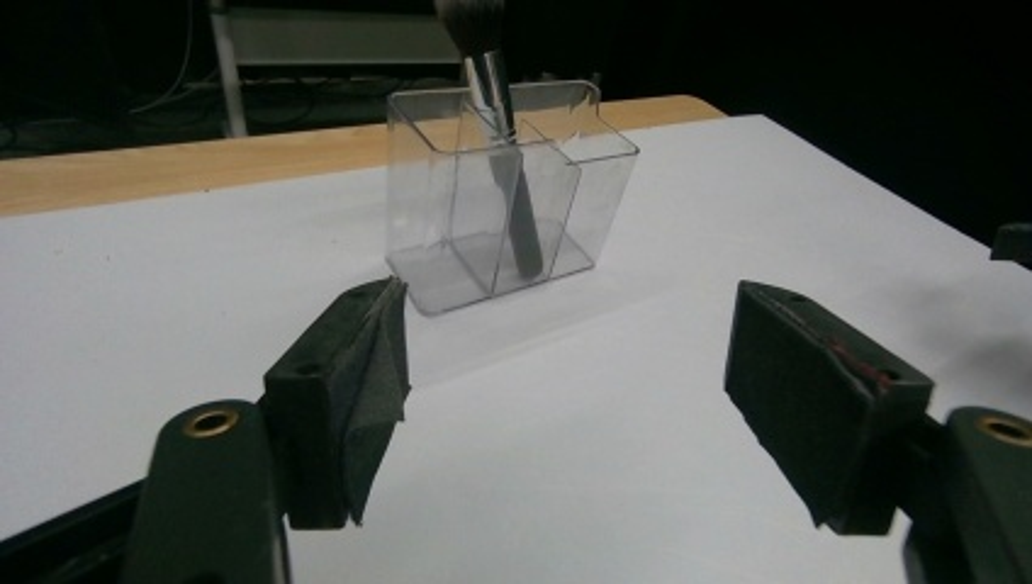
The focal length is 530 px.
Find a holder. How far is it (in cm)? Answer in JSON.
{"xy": [500, 208], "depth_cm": 26.2}
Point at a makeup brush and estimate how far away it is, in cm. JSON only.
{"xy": [475, 40], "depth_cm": 24.9}
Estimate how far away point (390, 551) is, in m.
0.198
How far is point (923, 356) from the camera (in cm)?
35.2
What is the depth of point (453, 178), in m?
0.236
